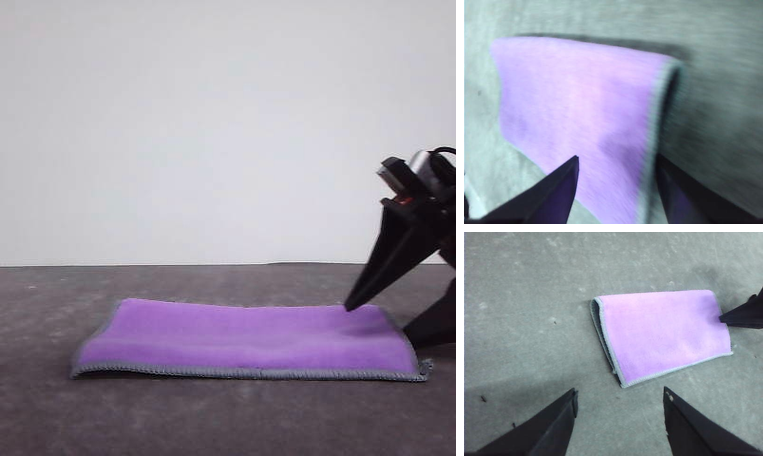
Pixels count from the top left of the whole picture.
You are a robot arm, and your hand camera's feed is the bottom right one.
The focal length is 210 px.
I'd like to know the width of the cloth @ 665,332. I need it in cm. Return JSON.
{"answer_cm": 12.8}
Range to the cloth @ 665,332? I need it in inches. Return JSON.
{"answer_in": 12.8}
